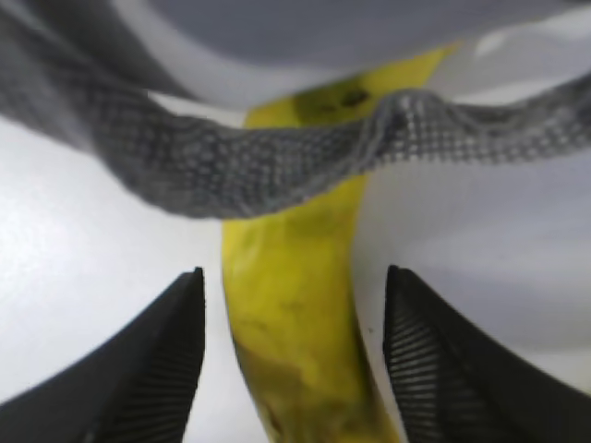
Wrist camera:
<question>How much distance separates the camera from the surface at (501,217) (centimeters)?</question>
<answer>14.6</answer>
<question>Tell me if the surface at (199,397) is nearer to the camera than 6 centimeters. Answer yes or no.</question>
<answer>No</answer>
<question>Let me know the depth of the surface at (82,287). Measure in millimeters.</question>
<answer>151</answer>
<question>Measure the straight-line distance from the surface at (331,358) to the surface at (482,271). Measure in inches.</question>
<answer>2.6</answer>
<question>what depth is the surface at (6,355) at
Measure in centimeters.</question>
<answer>15.4</answer>
